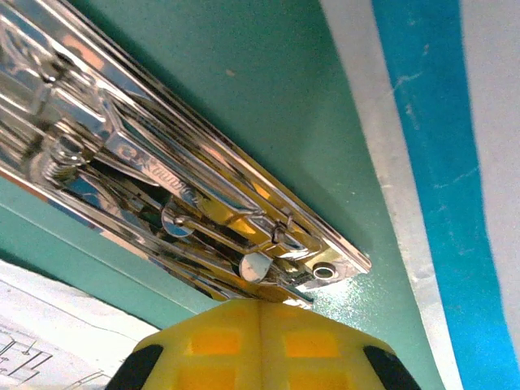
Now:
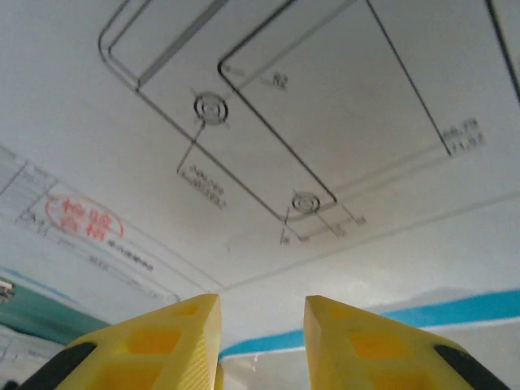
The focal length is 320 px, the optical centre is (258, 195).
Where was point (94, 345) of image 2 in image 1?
on the gripper
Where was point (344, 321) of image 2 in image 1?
on the gripper
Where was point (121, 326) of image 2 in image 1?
on the gripper
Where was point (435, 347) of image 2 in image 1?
on the gripper
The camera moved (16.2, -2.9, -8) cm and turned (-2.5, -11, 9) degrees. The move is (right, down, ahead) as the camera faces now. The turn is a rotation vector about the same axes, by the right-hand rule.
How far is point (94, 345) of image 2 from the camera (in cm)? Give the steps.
In image 1: it moves with the camera, so can't triangulate
Depth by eye ~ 6.2 cm
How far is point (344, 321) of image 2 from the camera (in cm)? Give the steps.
In image 1: it moves with the camera, so can't triangulate
Depth by eye ~ 7.3 cm
